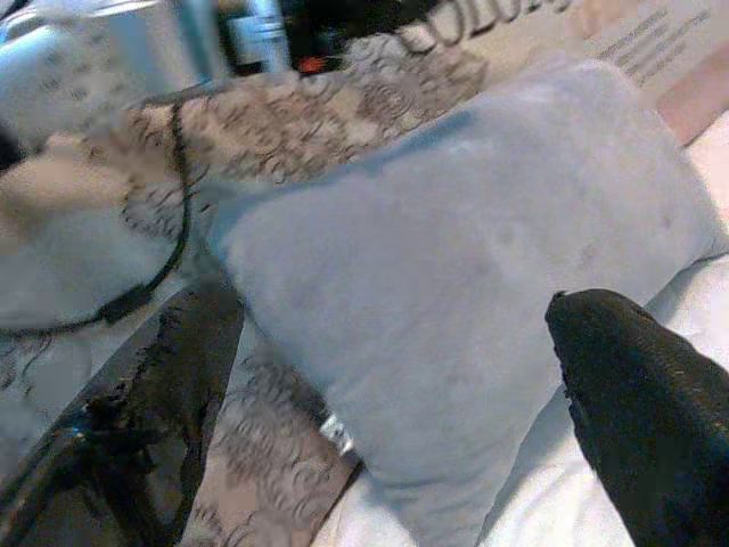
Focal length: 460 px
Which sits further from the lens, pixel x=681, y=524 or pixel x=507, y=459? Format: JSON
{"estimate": "pixel x=507, y=459"}
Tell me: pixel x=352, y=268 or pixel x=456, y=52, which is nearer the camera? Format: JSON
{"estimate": "pixel x=352, y=268"}
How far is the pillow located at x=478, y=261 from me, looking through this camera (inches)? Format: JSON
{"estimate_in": 12.0}
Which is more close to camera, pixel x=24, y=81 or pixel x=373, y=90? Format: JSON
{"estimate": "pixel x=24, y=81"}
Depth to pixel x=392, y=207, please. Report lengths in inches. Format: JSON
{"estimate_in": 12.2}
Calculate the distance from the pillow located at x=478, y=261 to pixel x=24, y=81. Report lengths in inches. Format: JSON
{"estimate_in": 10.3}
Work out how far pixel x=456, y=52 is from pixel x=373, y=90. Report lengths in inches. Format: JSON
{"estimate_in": 4.3}
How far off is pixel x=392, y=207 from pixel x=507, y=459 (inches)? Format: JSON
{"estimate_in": 7.1}
